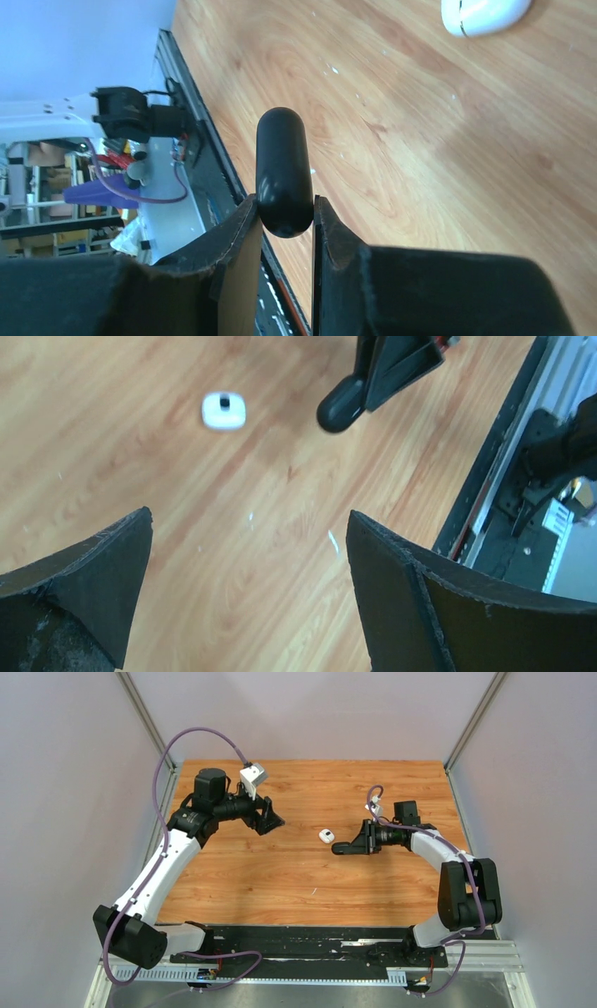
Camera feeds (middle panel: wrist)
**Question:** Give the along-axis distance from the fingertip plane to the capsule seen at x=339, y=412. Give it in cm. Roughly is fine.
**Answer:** 18

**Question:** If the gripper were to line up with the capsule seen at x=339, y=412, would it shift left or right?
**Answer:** right

